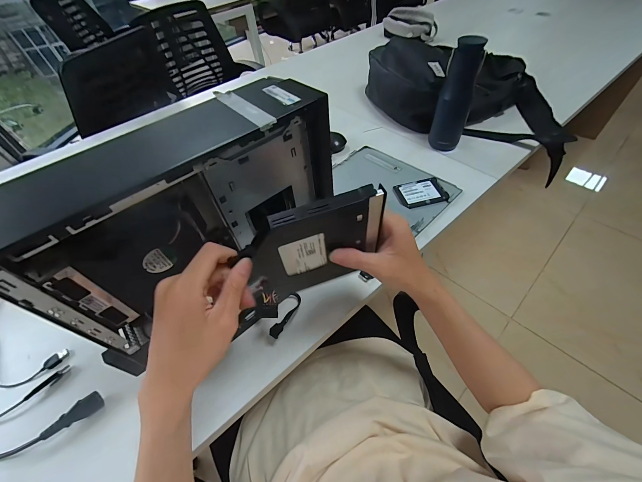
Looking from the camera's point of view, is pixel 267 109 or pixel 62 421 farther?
pixel 62 421

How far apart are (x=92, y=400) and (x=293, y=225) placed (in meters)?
0.391

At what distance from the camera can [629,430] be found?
37.39 inches

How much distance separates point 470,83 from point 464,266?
1.023m

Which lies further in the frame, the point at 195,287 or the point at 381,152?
the point at 381,152

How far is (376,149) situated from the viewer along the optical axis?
0.712 m

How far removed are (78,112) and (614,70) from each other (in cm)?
189.9

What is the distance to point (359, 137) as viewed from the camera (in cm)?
75.4

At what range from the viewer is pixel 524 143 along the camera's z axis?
673 millimetres

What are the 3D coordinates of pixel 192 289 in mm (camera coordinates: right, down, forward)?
(-106, 40, 226)

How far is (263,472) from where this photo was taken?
1.314 ft

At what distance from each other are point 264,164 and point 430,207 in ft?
1.186

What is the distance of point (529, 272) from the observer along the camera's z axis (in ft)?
3.916

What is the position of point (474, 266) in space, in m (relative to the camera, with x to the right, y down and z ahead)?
(0.762, 0.126, 1.365)

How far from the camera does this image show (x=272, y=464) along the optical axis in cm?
40.3

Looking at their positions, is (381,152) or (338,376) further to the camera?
(381,152)

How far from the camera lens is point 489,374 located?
0.340 metres

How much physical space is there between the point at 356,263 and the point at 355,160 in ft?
1.496

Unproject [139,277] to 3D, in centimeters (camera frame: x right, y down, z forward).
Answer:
(-18.3, 3.6, 27.7)

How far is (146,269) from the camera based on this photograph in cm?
27.6

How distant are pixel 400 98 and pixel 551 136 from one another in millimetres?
388

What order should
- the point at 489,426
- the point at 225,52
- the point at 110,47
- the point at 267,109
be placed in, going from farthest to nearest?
1. the point at 225,52
2. the point at 110,47
3. the point at 489,426
4. the point at 267,109

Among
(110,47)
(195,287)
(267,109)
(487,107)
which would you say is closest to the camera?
(195,287)
